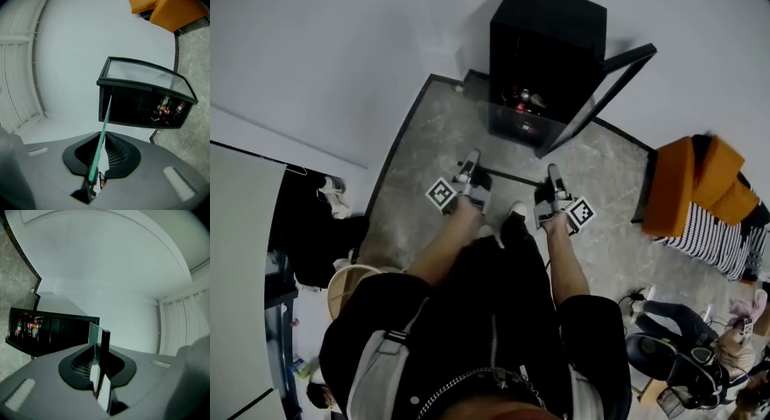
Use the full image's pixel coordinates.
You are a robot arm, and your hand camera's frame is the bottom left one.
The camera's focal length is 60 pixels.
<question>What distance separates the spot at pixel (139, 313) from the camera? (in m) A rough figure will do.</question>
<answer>1.22 metres.</answer>
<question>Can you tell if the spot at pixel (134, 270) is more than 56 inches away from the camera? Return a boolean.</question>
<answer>False</answer>
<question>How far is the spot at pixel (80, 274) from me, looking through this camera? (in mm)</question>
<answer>719 millimetres.</answer>
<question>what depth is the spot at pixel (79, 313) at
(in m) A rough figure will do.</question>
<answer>0.85 metres.</answer>
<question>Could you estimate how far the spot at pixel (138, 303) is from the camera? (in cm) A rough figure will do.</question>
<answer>124 centimetres.</answer>
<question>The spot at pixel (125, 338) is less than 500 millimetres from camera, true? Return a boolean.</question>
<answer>False</answer>
